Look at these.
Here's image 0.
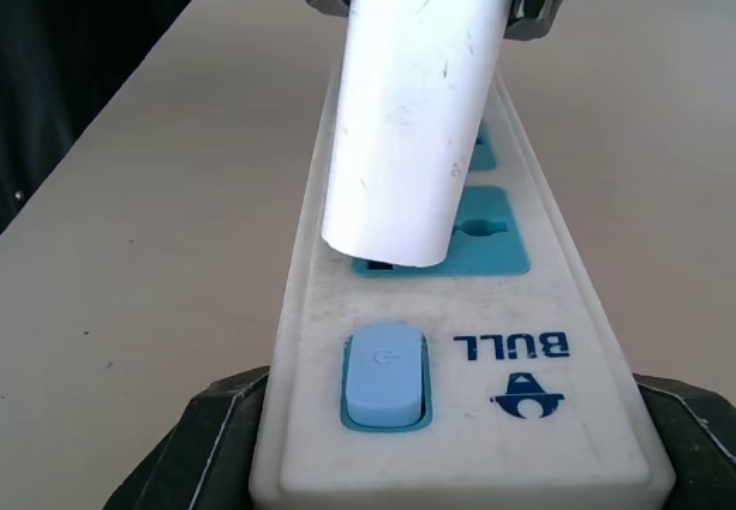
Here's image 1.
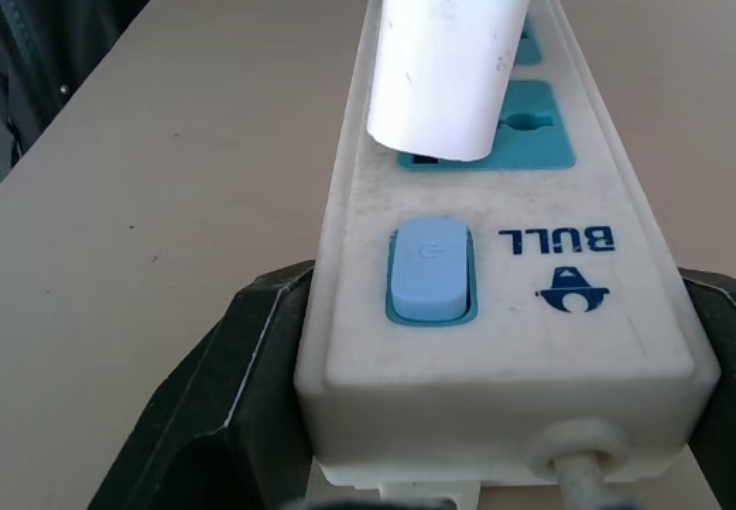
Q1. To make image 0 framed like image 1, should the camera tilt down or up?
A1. down

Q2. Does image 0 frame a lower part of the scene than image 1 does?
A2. no

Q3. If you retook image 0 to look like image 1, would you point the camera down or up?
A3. down

